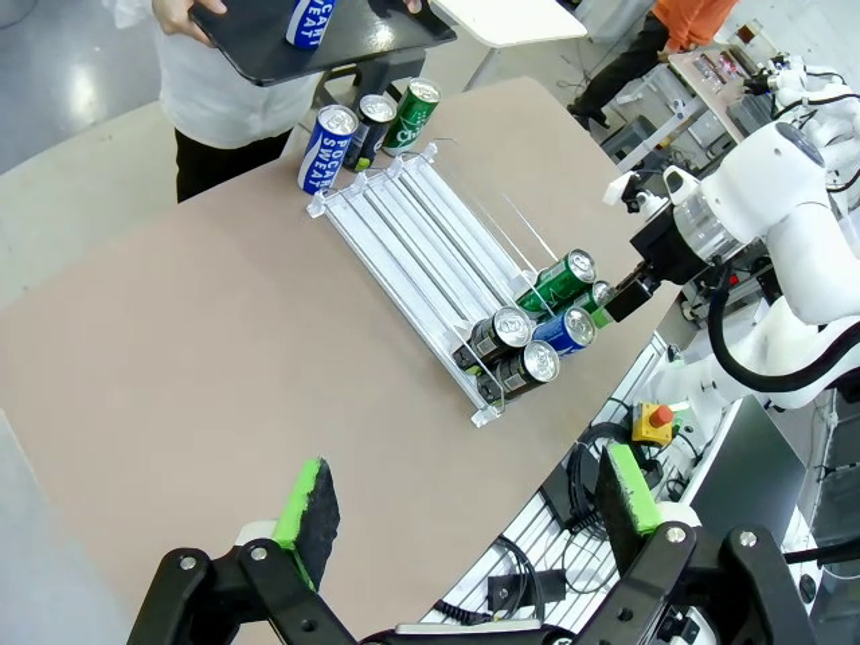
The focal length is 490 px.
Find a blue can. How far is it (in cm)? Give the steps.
Pixel: (571, 329)
Edges: (555, 316), (576, 351)
Apparent size = sqrt((576 - 555)^2 + (351 - 316)^2) = 41 px
Actual size ≈ 5.0 cm
Distance = focal length * actual size / apparent size = 490 * 5.0 / 41 = 59.8 cm
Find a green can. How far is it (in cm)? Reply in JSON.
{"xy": [571, 274], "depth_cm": 61.5}
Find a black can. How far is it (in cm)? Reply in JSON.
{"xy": [378, 110], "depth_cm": 61.7}
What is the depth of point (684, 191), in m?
0.475
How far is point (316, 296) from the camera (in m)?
0.607
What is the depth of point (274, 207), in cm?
62.7
